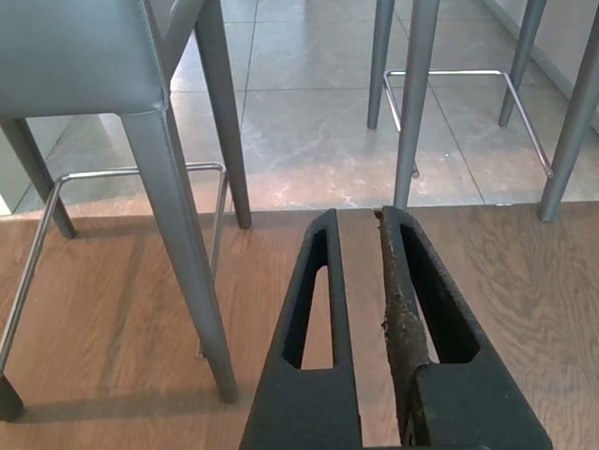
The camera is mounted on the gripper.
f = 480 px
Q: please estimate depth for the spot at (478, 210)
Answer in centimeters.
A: Depth: 108.0 centimeters.
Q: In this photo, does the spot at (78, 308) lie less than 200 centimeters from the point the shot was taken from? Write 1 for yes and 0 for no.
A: 1
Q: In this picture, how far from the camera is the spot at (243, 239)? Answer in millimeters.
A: The camera is 1036 millimeters from the spot at (243, 239).
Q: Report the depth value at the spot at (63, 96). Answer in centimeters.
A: It's 41.1 centimeters away.
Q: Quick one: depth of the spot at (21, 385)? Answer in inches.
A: It's roughly 31.6 inches from the lens.
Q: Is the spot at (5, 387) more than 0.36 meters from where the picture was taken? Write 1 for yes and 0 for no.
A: 1
